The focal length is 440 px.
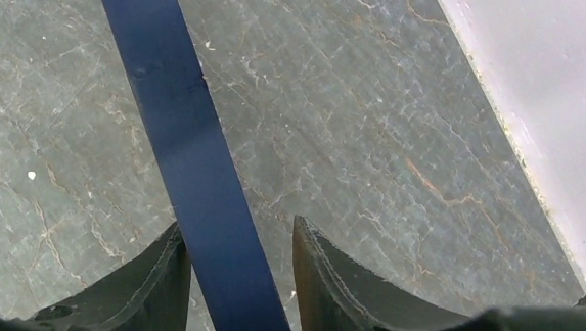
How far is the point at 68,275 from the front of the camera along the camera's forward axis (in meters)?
0.39

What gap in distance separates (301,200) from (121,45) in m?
0.39

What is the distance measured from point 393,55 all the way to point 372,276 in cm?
52.2

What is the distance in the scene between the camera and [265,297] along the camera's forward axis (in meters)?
0.12

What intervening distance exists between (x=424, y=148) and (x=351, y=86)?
0.12 meters

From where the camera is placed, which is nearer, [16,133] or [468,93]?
[16,133]

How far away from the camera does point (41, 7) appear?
415mm

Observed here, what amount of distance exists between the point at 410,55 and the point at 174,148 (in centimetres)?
52.8

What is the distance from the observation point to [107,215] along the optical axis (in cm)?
40.9

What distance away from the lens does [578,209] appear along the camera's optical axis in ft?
2.08

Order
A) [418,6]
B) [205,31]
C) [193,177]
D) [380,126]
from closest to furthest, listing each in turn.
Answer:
[193,177] → [205,31] → [380,126] → [418,6]

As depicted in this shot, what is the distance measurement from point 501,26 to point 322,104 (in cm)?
26.9

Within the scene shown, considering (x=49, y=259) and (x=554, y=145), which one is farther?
(x=554, y=145)

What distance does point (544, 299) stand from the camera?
61.9cm

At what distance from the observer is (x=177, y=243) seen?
115 mm

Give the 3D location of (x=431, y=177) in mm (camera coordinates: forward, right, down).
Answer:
(574, 171, 15)

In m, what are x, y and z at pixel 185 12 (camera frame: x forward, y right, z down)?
(0.475, -0.118, -0.167)

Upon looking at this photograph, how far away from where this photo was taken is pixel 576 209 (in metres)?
0.64

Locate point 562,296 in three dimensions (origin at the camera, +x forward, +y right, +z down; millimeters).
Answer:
(641, 369, 181)

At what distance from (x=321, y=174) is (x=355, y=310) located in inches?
17.20

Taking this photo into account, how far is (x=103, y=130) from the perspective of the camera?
1.380 ft

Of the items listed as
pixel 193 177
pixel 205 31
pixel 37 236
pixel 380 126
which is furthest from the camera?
pixel 380 126

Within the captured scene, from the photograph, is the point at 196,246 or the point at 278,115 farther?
the point at 278,115
